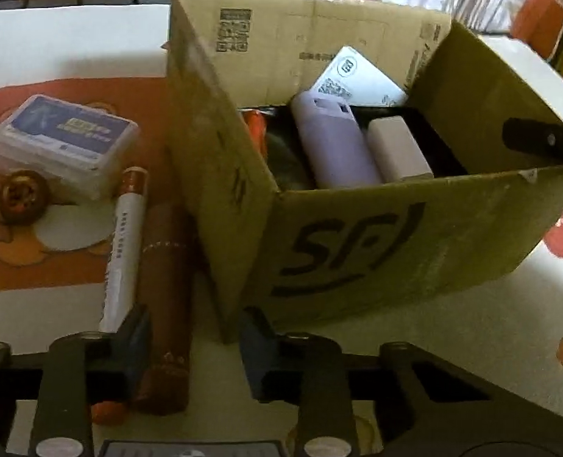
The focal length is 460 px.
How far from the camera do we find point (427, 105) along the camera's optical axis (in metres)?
0.333

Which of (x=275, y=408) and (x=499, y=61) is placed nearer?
(x=275, y=408)

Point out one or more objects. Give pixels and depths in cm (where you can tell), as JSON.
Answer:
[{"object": "clear card case", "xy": [63, 139]}, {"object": "brown tube", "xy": [167, 283], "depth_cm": 20.0}, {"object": "white charger", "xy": [398, 151], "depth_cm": 25.5}, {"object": "cardboard box", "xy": [384, 233], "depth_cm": 17.0}, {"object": "wooden bead charm", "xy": [23, 193], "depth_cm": 21.7}]

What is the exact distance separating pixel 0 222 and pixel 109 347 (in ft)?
0.543

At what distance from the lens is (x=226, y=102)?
156mm

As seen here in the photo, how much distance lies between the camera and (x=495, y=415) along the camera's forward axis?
69mm

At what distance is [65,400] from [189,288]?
14.0 cm

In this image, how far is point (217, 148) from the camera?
173mm

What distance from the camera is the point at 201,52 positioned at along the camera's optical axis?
0.582ft

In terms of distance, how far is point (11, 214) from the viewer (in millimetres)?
210

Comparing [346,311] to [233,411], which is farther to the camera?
[346,311]

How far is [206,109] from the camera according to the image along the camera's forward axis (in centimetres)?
17.7

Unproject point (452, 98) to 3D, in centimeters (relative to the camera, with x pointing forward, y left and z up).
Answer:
(31.1, -12.9, 9.3)

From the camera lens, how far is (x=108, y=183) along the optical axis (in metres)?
0.235

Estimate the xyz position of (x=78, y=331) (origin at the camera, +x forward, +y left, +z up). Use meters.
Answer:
(0.191, 0.092, -0.049)

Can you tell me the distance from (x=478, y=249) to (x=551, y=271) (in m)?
0.137

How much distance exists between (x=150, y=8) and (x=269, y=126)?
9.79 inches

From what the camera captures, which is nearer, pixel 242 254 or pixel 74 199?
pixel 242 254
